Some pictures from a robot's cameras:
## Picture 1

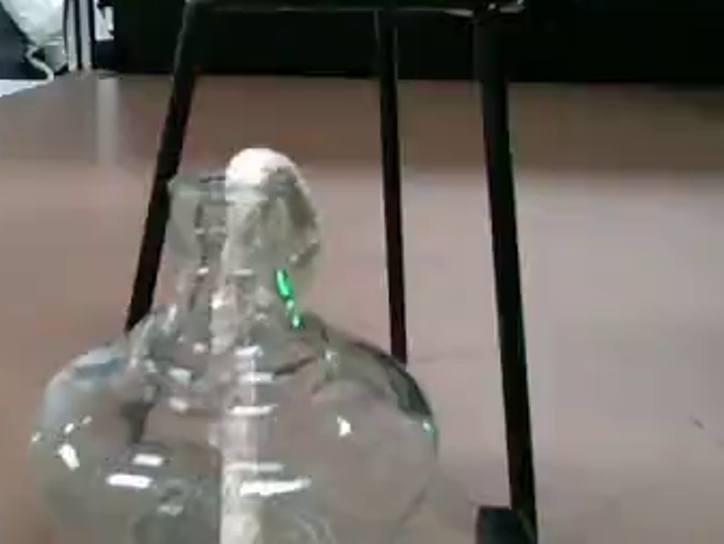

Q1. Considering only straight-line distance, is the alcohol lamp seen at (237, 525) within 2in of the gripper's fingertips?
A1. yes

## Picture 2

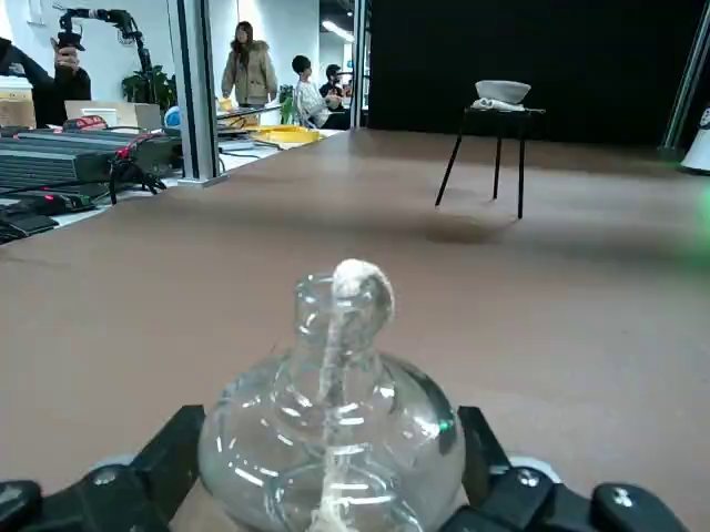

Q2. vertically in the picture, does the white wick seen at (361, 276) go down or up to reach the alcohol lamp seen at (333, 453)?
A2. down

